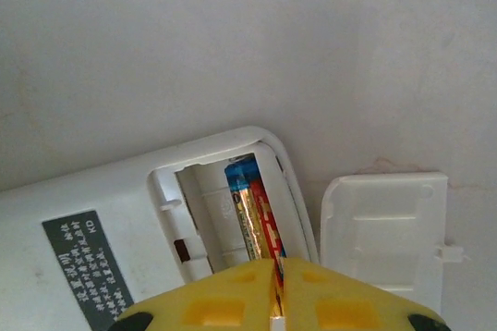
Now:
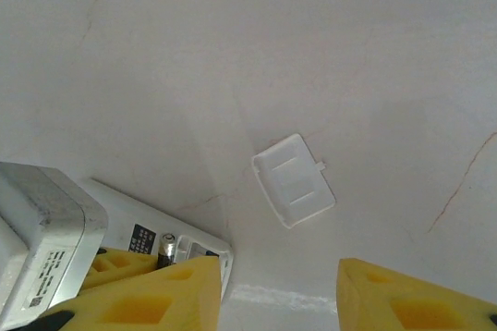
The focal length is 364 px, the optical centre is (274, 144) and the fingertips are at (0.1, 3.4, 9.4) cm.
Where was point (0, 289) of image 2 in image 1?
out of view
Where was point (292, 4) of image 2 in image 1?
out of view
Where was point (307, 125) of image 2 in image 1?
[470, 169]
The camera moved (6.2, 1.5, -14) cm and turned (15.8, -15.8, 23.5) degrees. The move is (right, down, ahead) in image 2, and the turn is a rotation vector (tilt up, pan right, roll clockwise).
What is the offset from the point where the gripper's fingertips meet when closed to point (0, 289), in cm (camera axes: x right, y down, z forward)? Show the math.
Same point in image 1: out of view, so can't triangulate
Depth by eye ≈ 10.6 cm
Right of the camera = (x − centre x) × depth ÷ focal length = (0 − 274) × 10.6 ÷ 364 = -8.0 cm
Down from the camera = (y − centre y) × depth ÷ focal length = (289 − 144) × 10.6 ÷ 364 = 4.2 cm
From the fingertips = (right, down, depth) − fingertips = (-8.0, 4.2, 10.6) − (0.1, 3.4, 9.4) = (-8.1, 0.8, 1.2) cm
Between the fingers? no
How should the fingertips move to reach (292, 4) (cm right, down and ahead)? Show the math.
Same point in image 1: out of view, so can't triangulate
Depth by eye ≈ 21.5 cm
Right of the camera = (x − centre x) × depth ÷ focal length = (292 − 274) × 21.5 ÷ 364 = 1.1 cm
Down from the camera = (y − centre y) × depth ÷ focal length = (4 − 144) × 21.5 ÷ 364 = -8.3 cm
From the fingertips = (right, down, depth) − fingertips = (1.1, -8.3, 21.5) − (0.1, 3.4, 9.4) = (1.0, -11.7, 12.1) cm
Between the fingers? no
